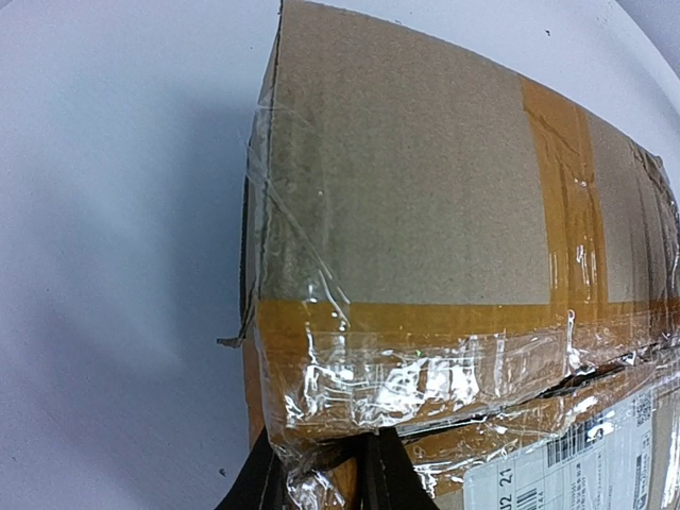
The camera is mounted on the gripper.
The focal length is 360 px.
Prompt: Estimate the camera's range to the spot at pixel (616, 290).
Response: 126 millimetres

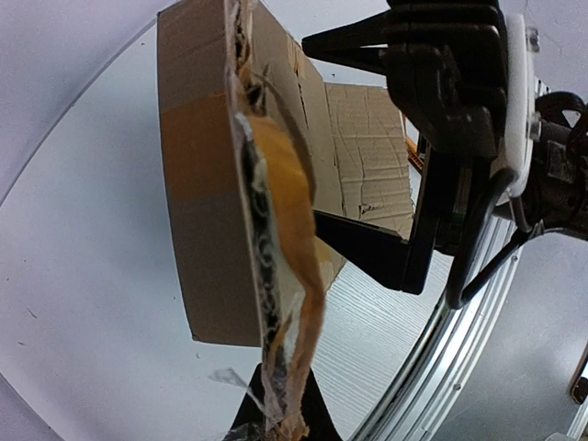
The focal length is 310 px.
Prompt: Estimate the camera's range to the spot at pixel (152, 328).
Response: 395 millimetres

